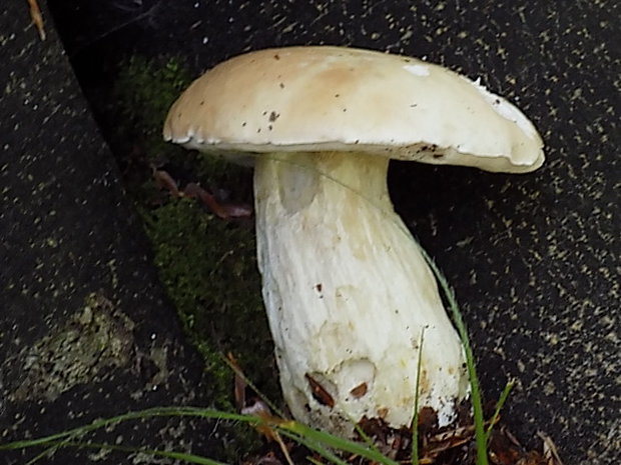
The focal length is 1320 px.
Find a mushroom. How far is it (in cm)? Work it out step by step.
Pixel: (350, 214)
Endpoints: (323, 46), (389, 424)
Span in the image = sqrt((389 - 323)^2 + (424 - 46)^2) = 384 px
Real span: about 11.9 cm
Distance = focal length * real span / span in the image = 1320 * 11.9 / 384 = 40.9 cm
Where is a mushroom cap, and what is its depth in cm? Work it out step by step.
Pixel: (353, 109)
Endpoints: (181, 97), (536, 130)
Span in the image = sqrt((536 - 181)^2 + (130 - 97)^2) = 357 px
Real span: about 10.2 cm
Distance = focal length * real span / span in the image = 1320 * 10.2 / 357 = 37.7 cm
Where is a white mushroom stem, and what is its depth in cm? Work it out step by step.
Pixel: (351, 296)
Endpoints: (296, 154), (399, 426)
Span in the image = sqrt((399 - 296)^2 + (426 - 154)^2) = 291 px
Real span: about 9.1 cm
Distance = focal length * real span / span in the image = 1320 * 9.1 / 291 = 41.3 cm
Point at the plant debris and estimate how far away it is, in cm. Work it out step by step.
Pixel: (199, 196)
Endpoints: (152, 175), (249, 216)
Span in the image = sqrt((249 - 152)^2 + (216 - 175)^2) = 105 px
Real span: about 3.8 cm
Distance = focal length * real span / span in the image = 1320 * 3.8 / 105 = 47.8 cm
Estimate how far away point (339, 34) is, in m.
0.44
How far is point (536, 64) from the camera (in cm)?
42.7
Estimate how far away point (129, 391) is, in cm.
41.4
